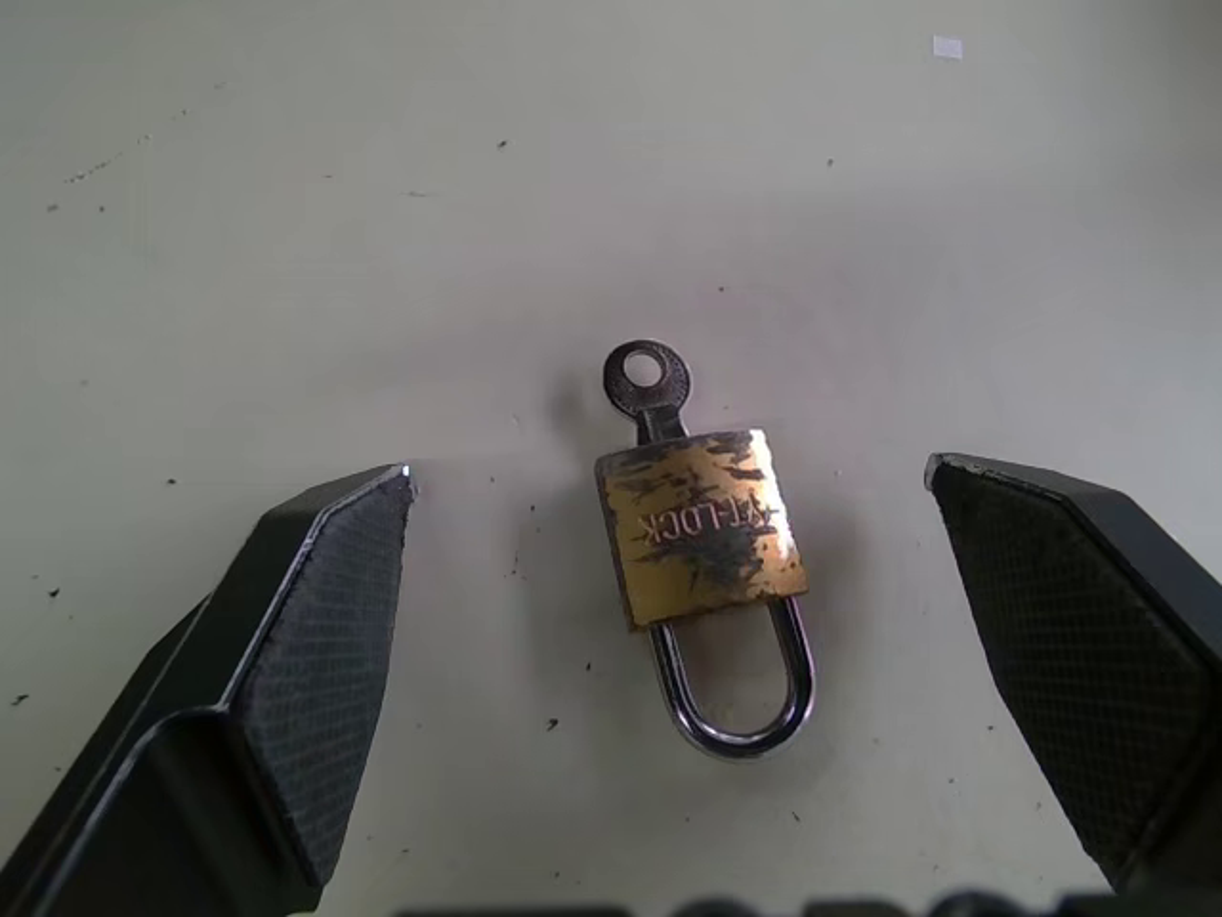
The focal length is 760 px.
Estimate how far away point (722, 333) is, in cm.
12.1
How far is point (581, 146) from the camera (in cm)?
13.3
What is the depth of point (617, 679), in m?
0.101
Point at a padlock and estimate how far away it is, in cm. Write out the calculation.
Pixel: (694, 507)
Edge pixels: (641, 341), (763, 753)
Size in the image = √((763 - 641)² + (753 - 341)²) = 430 px
Real size ≈ 5.9 cm
Distance = focal length · real size / size in the image = 760 · 5.9 / 430 = 10.4 cm
